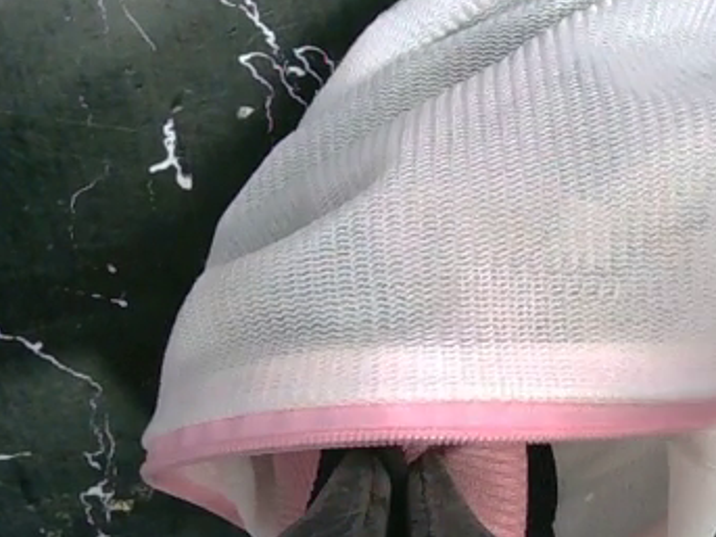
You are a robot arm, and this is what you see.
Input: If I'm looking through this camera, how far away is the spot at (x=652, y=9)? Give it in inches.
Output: The spot at (x=652, y=9) sits about 6.3in away.
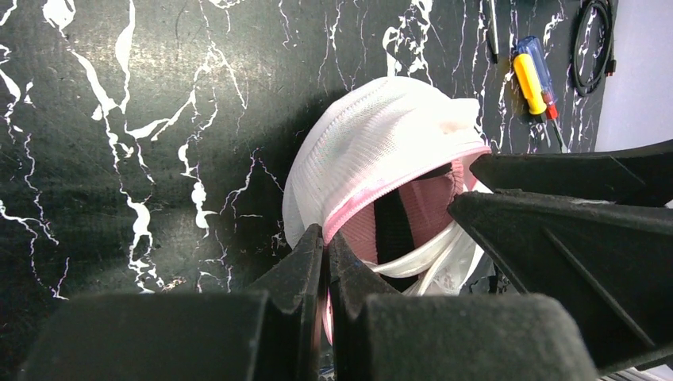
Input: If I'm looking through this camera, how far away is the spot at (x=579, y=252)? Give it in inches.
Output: The spot at (x=579, y=252) sits about 4.9in away.
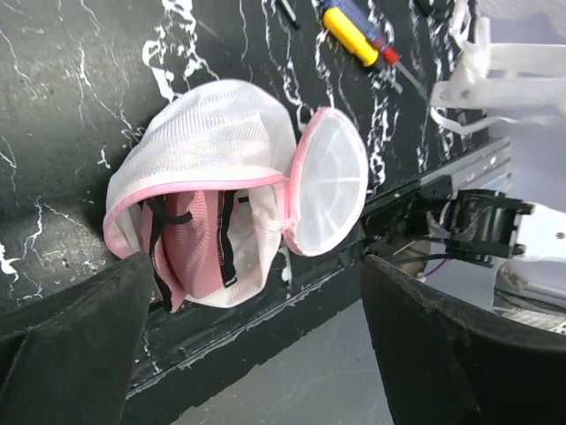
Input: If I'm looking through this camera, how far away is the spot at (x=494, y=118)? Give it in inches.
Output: The spot at (x=494, y=118) sits about 26.8in away.
